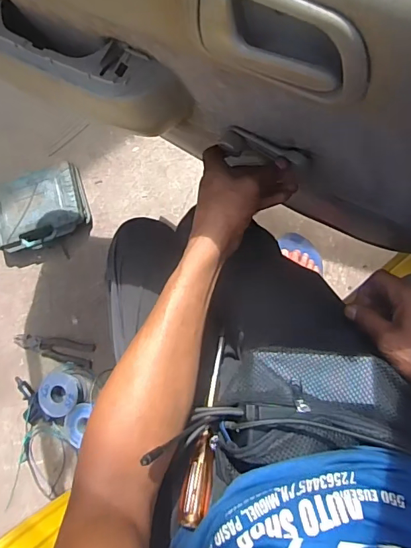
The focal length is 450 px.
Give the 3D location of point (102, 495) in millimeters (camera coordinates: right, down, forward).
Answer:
(-79, 168, 355)

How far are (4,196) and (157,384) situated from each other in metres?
0.898

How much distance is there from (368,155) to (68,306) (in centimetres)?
87.8

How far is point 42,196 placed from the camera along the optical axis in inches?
43.14

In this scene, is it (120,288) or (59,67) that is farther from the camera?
(120,288)

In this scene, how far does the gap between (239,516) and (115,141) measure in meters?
0.977

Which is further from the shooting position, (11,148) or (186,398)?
(11,148)

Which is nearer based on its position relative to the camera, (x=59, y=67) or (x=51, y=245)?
(x=59, y=67)

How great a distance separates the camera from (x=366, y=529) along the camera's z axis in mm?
347

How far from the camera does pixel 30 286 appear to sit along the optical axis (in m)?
1.167

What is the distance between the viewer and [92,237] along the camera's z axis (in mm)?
1135

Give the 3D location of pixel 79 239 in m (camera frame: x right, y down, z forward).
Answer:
(-0.323, -0.090, 1.142)

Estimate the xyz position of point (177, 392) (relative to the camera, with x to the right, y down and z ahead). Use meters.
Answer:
(-0.026, 0.107, 0.419)

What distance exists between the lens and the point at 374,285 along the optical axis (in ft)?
1.585

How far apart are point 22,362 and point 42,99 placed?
0.682 m

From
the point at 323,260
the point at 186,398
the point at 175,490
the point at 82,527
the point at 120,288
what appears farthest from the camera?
the point at 323,260

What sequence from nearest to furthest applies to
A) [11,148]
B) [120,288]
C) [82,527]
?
[82,527] < [120,288] < [11,148]

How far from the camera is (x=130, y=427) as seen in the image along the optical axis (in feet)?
1.253

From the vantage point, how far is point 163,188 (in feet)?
3.660

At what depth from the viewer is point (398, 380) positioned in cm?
46.0

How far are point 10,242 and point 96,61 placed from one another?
2.459 ft

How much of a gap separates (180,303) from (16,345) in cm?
85.7

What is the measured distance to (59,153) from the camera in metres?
1.163
